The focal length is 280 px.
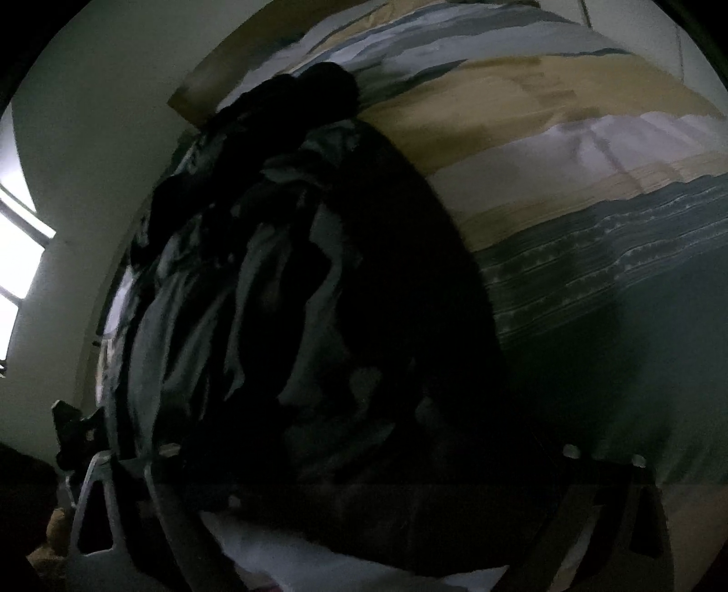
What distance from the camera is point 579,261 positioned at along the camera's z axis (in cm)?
9.7

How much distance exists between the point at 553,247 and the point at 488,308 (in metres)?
0.043

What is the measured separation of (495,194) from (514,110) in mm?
93

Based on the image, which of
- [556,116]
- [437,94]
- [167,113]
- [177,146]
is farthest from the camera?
[177,146]

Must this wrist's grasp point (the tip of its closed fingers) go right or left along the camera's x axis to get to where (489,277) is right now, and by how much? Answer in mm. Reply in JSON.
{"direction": "right", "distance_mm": 51}

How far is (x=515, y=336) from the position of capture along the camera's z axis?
0.101 meters

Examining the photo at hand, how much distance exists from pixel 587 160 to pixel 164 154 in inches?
104.99

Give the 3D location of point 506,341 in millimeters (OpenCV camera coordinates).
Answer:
(54, 12, 102)

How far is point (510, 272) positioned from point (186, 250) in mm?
230

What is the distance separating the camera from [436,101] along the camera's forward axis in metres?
0.195

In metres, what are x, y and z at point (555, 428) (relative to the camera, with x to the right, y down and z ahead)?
(0.067, 0.043, 0.079)

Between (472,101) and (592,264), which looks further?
(472,101)

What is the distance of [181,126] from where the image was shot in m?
1.451

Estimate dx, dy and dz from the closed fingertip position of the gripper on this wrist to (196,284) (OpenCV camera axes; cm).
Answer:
(-11.7, -5.4, 3.3)

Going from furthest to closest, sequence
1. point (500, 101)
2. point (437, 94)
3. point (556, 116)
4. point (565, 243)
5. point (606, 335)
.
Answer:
point (437, 94) → point (500, 101) → point (556, 116) → point (565, 243) → point (606, 335)

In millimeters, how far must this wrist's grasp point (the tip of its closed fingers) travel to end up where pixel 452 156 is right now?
148

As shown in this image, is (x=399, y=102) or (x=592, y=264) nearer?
(x=592, y=264)

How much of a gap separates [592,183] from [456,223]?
0.085 meters

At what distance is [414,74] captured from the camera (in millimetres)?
246

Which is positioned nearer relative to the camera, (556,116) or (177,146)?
(556,116)

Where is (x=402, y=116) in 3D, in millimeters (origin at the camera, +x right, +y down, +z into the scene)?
(29, -174, 208)

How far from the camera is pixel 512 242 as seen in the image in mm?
116

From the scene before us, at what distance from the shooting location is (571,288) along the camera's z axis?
9.5 centimetres

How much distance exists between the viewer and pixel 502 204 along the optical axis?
12.6cm

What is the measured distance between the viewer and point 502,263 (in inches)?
4.52

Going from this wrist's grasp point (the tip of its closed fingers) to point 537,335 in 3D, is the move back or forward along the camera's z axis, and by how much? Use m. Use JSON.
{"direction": "back", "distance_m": 0.033}
